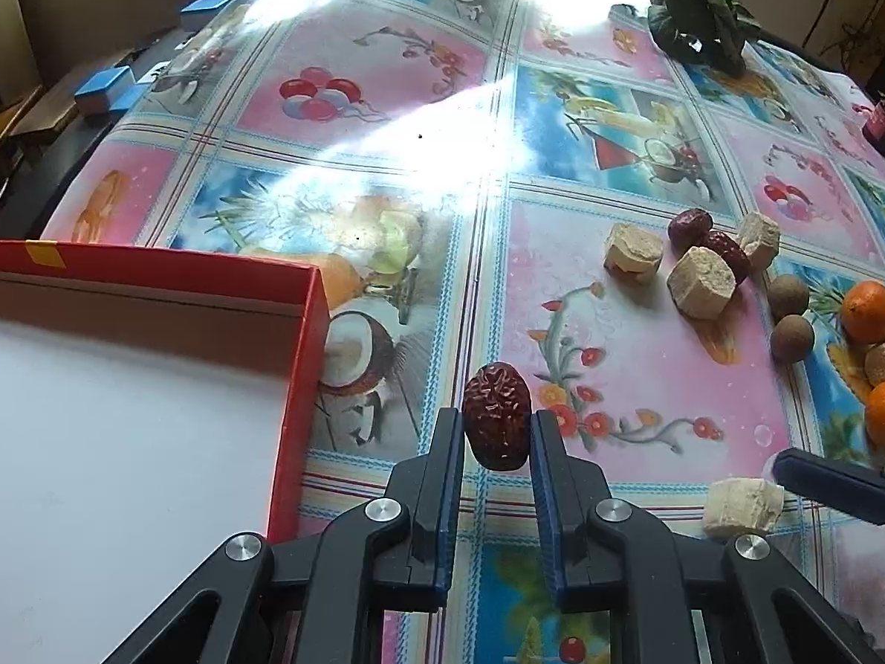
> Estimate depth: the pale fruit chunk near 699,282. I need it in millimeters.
About 176 mm.
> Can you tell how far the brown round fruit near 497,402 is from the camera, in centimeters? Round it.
About 12 cm.
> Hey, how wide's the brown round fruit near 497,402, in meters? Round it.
About 0.02 m.
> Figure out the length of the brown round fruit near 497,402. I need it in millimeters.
About 30 mm.
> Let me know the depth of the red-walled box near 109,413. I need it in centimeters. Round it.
About 12 cm.
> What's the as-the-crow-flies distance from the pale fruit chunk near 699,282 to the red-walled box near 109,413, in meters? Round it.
About 0.23 m.
